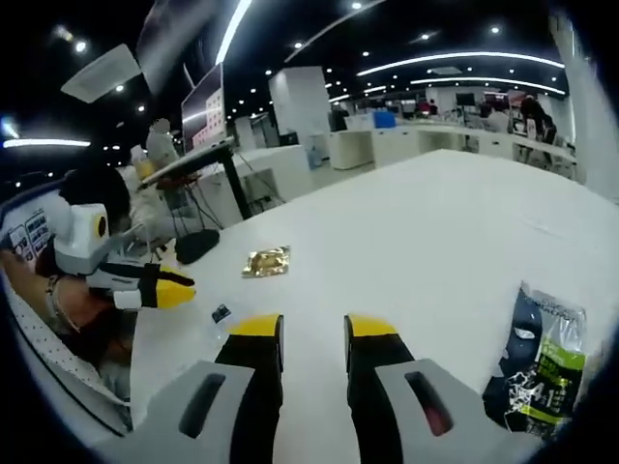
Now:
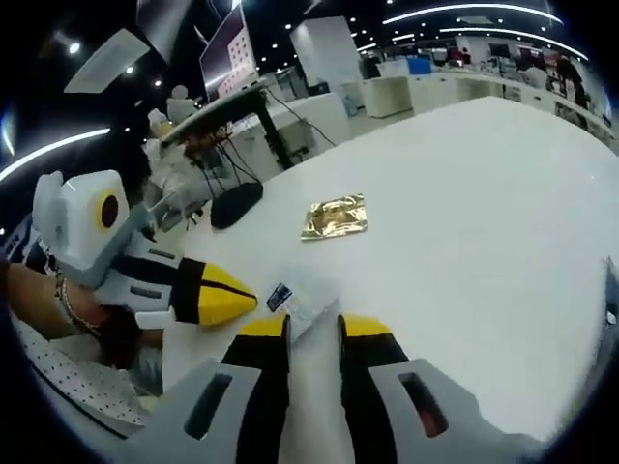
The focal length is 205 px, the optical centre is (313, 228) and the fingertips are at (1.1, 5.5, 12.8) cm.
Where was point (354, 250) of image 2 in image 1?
[275, 286]
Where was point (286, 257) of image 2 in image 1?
[229, 289]
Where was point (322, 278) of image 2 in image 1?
[253, 305]
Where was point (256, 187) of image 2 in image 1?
[214, 234]
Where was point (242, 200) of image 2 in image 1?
[202, 243]
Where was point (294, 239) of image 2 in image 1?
[236, 276]
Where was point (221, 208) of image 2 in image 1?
[184, 247]
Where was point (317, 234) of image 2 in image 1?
[252, 273]
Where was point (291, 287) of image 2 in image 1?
[230, 308]
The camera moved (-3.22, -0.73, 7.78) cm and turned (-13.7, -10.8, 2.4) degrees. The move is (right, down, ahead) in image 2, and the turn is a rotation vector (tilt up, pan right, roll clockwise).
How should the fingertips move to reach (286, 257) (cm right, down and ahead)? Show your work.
Match in image 1: (229, 289)
Lens distortion: too large to triangulate
Depth by eye ≈ 19.2 cm
Right of the camera = (x - centre x) · depth / focal length = (286 - 313) · 19.2 / 205 = -2.5 cm
Down from the camera = (y - centre y) · depth / focal length = (257 - 228) · 19.2 / 205 = 2.7 cm
Offset = (right, down, depth) - fingertips = (-2.5, 2.7, 19.2) - (1.1, 5.5, 12.8) = (-3.6, -2.8, 6.4) cm
If I closed now, would that point be between the fingertips? no
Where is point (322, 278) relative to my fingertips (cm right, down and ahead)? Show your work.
Match in image 1: (253, 305)
Lens distortion: too large to triangulate
Depth by eye ≈ 16.0 cm
Right of the camera = (x - centre x) · depth / focal length = (322 - 313) · 16.0 / 205 = 0.7 cm
Down from the camera = (y - centre y) · depth / focal length = (278 - 228) · 16.0 / 205 = 3.9 cm
Offset = (right, down, depth) - fingertips = (0.7, 3.9, 16.0) - (1.1, 5.5, 12.8) = (-0.4, -1.6, 3.2) cm
If I closed now, would that point be between the fingertips? no
